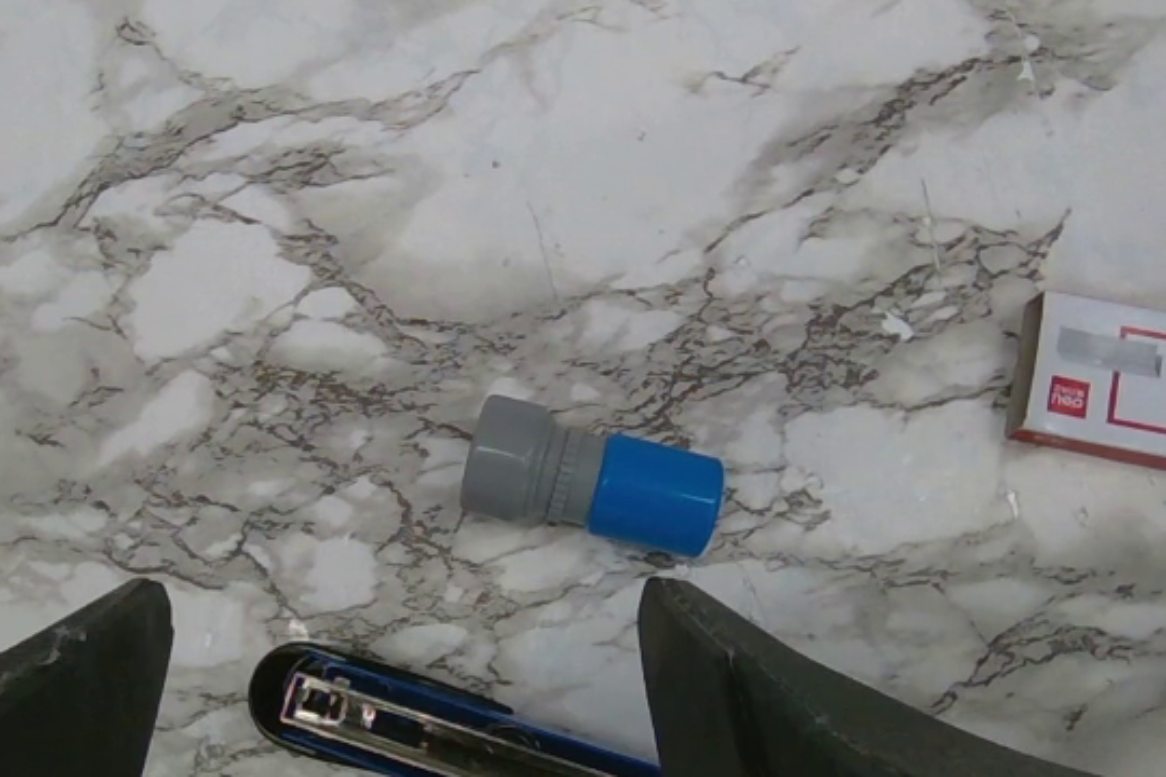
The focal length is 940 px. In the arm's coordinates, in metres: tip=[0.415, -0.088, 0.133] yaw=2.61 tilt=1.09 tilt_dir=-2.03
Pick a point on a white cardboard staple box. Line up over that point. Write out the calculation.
White cardboard staple box: at (1154, 389)
Spot straight below the gripper: (473, 637)
Gap right in the image: about 0.180 m
Gap up in the image: about 0.062 m
Image right, in the arm's axes = (cos(yaw), sin(yaw)) = (cos(2.61), sin(2.61)) = (-0.862, 0.507)
Image up, in the arm's axes = (-sin(yaw), cos(yaw)) = (-0.507, -0.862)
Move = gap right * image right + gap up * image up = 0.180 * (-0.862, 0.507) + 0.062 * (-0.507, -0.862) = (-0.187, 0.038) m
Target = tip + move = (0.415, -0.088) + (-0.187, 0.038) = (0.228, -0.050) m
Length of the move = sqrt((-0.187)^2 + 0.038^2) = 0.191 m
Lined up to begin with (within 0.02 m)? 0.191 >= 0.02, so no
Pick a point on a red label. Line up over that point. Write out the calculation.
Red label: at (1065, 389)
Spot straight below the gripper: (473, 637)
Gap right in the image: about 0.157 m
Gap up in the image: about 0.062 m
Image right, in the arm's axes = (cos(yaw), sin(yaw)) = (cos(2.61), sin(2.61)) = (-0.862, 0.507)
Image up, in the arm's axes = (-sin(yaw), cos(yaw)) = (-0.507, -0.862)
Move = gap right * image right + gap up * image up = 0.157 * (-0.862, 0.507) + 0.062 * (-0.507, -0.862) = (-0.167, 0.026) m
Target = tip + move = (0.415, -0.088) + (-0.167, 0.026) = (0.248, -0.062) m
Length of the move = sqrt((-0.167)^2 + 0.026^2) = 0.169 m
Lined up to begin with (within 0.02 m)? 0.169 >= 0.02, so no
